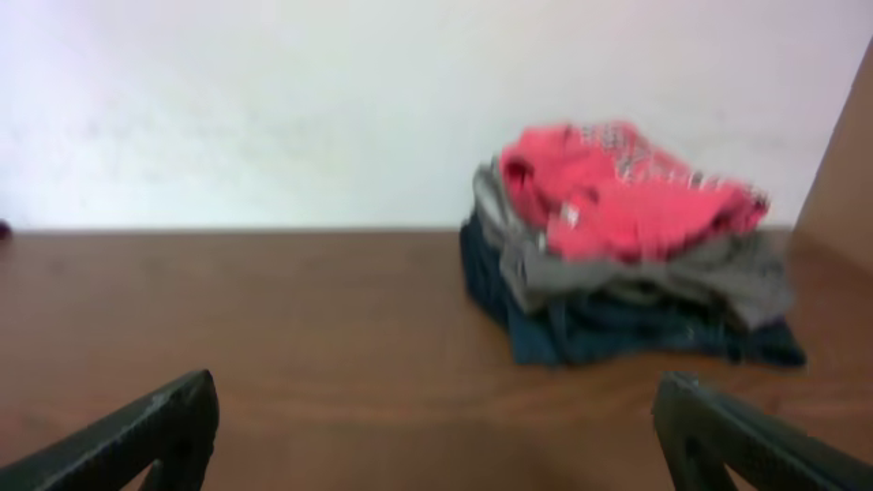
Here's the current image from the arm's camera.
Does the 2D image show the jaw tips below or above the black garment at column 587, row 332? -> below
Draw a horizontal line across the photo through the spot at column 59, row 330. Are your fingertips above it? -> no
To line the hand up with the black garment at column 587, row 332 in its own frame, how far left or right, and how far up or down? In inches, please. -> right: 5.0 in, down: 5.8 in
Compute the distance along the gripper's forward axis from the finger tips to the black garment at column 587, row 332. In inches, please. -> approx. 9.1 in
